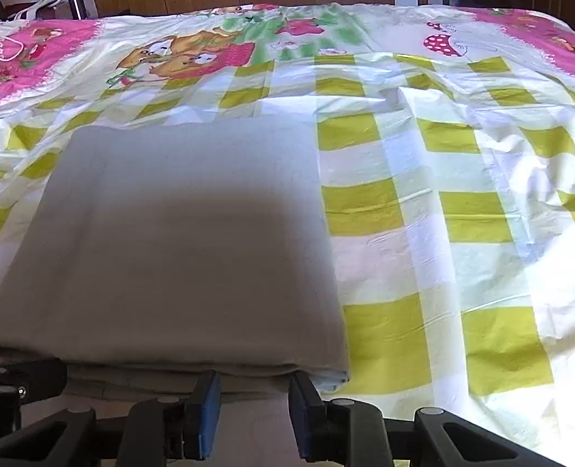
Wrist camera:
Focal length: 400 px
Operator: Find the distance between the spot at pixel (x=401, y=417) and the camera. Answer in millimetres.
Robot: 168 millimetres
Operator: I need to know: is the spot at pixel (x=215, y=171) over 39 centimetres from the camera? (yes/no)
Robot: no
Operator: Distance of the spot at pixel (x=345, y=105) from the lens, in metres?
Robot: 0.414 metres
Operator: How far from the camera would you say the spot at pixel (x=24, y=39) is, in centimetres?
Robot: 98.2 centimetres
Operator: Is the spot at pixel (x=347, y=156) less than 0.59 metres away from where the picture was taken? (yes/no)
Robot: yes
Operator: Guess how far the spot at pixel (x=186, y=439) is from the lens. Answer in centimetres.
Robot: 8.7 centimetres
